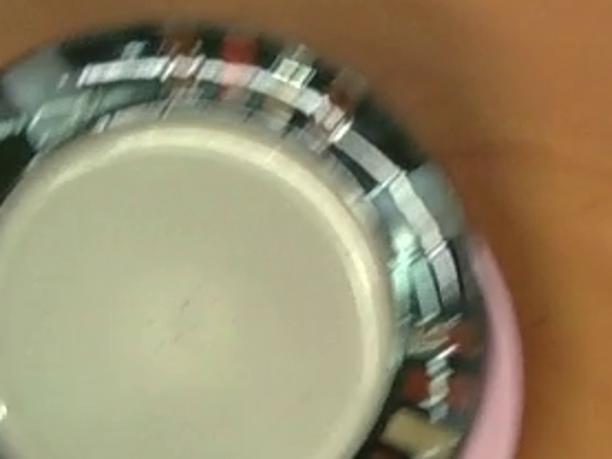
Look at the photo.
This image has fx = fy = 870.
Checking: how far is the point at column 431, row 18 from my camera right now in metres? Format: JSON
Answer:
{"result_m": 0.388}
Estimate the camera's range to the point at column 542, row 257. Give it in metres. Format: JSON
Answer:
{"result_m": 0.328}
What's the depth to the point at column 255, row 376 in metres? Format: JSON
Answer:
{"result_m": 0.325}
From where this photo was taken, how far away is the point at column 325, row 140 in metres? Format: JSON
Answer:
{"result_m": 0.317}
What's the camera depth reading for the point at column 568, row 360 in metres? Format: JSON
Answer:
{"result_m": 0.309}
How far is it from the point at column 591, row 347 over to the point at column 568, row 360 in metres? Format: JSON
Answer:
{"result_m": 0.010}
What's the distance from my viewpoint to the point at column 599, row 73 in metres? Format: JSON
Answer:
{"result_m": 0.342}
